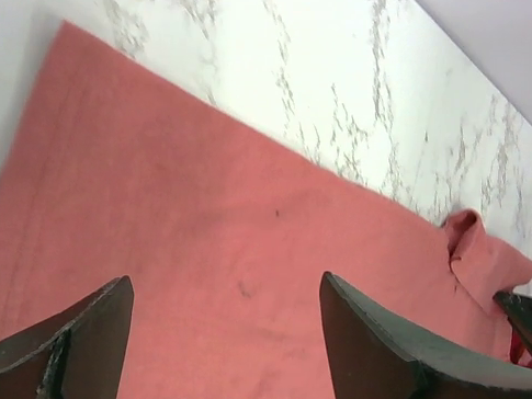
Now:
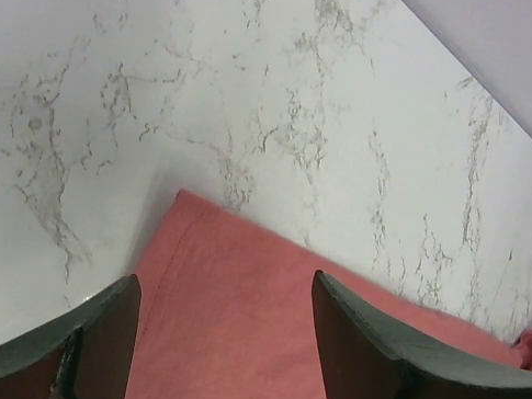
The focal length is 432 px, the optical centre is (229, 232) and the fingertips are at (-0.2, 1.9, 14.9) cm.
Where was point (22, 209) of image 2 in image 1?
out of view
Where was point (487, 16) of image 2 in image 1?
out of view
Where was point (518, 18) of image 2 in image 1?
out of view
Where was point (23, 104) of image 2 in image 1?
out of view
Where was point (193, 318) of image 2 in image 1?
[98, 163]
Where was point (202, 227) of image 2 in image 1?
[95, 69]
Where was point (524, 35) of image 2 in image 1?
out of view
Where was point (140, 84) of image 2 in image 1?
out of view
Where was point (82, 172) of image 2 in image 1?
out of view
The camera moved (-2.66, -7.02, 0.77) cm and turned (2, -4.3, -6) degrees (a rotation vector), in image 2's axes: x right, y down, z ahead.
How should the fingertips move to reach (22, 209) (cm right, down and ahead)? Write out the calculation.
Same point in image 1: out of view, so can't triangulate
Depth by eye ≈ 15.4 cm
Right of the camera = (x − centre x) × depth ÷ focal length = (22 − 229) × 15.4 ÷ 432 = -7.4 cm
Down from the camera = (y − centre y) × depth ÷ focal length = (209 − 232) × 15.4 ÷ 432 = -0.8 cm
From the fingertips = (right, down, depth) − fingertips = (-7.4, -0.8, 15.4) − (-0.2, 1.9, 14.9) = (-7.2, -2.7, 0.5) cm
Is that point where the fingertips would close? no
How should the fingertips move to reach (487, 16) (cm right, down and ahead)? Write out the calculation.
Same point in image 1: out of view, so can't triangulate
Depth by eye ≈ 22.9 cm
Right of the camera ≈ 13.9 cm
Down from the camera ≈ -11.6 cm
From the fingertips = (right, down, depth) − fingertips = (13.9, -11.6, 22.9) − (-0.2, 1.9, 14.9) = (14.1, -13.5, 8.0) cm
Is that point where the fingertips would close? no
